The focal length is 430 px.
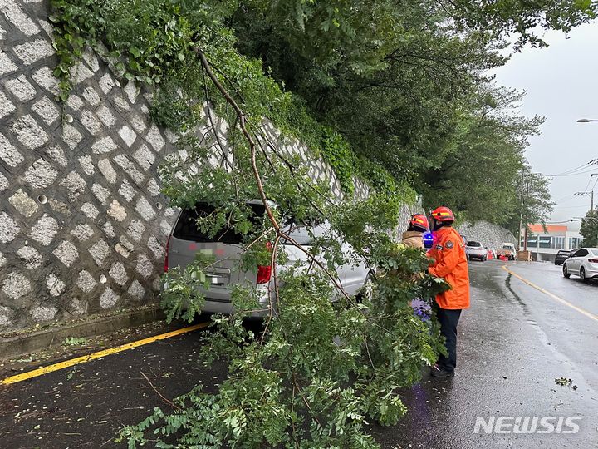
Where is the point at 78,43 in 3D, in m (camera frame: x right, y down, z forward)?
(-2.82, -2.31, 5.46)

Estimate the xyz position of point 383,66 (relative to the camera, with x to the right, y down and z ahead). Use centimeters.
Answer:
(137, -258, 695)

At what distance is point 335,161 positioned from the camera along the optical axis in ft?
48.4

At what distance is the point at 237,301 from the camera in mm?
3191

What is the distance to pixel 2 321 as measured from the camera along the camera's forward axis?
4621 mm

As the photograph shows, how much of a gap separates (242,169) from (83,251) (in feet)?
8.19

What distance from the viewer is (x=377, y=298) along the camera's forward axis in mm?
3797

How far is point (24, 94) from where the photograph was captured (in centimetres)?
494

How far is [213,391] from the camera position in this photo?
3879mm

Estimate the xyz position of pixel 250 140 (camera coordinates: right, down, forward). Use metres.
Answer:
(-0.49, -0.84, 4.30)

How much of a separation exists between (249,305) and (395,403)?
4.00 feet

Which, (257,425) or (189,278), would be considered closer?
(257,425)

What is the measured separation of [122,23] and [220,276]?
3.59 metres

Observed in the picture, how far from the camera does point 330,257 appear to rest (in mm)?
3848

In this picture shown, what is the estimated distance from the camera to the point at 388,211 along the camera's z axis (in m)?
3.80

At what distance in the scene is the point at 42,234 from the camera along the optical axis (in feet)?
16.8

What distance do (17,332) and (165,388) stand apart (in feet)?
6.84

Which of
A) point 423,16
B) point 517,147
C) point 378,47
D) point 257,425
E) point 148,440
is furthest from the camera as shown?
point 517,147

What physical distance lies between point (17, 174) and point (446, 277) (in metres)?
4.95

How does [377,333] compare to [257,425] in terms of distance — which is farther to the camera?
[377,333]

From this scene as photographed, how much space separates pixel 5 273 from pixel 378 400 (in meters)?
4.23

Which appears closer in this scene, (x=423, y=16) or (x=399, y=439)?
(x=399, y=439)

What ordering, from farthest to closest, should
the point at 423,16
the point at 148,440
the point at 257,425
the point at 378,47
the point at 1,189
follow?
the point at 423,16 > the point at 378,47 > the point at 1,189 > the point at 148,440 > the point at 257,425
